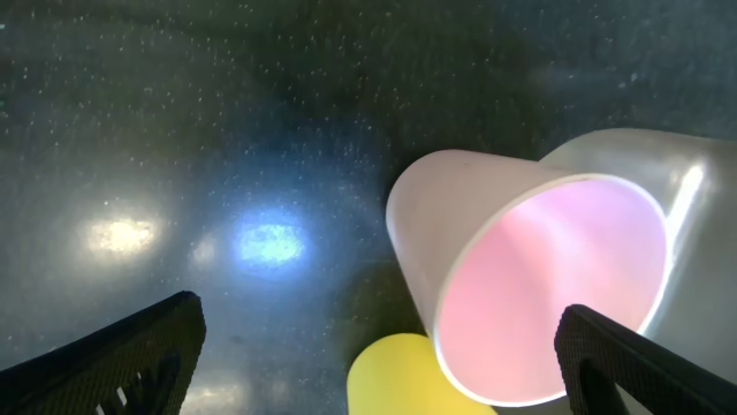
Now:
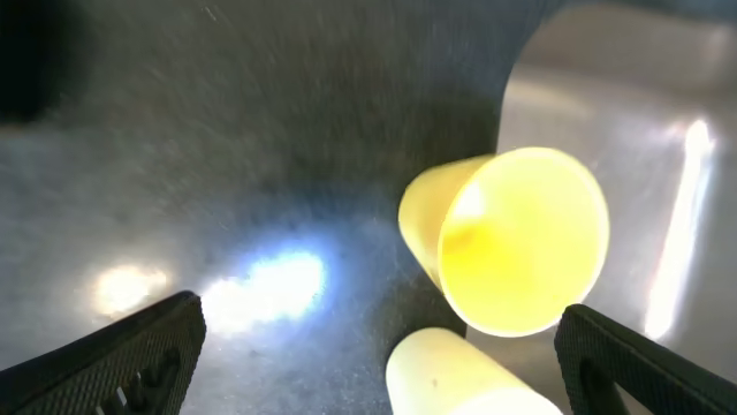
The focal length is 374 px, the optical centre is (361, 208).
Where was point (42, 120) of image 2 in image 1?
out of view
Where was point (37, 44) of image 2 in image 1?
out of view
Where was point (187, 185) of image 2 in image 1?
hidden
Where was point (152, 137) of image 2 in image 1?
[29, 327]
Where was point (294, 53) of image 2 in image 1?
[208, 207]
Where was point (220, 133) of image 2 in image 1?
[120, 310]
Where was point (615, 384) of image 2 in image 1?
on the gripper
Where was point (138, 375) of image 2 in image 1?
on the gripper
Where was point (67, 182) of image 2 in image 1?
out of view
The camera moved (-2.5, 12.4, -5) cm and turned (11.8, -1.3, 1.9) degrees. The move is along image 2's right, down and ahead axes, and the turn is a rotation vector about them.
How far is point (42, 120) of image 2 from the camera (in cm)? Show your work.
Match in image 1: out of view, so can't triangulate
Depth ≈ 18.0 cm
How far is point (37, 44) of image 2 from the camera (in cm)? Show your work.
Match in image 1: out of view, so can't triangulate
Depth ≈ 17.6 cm
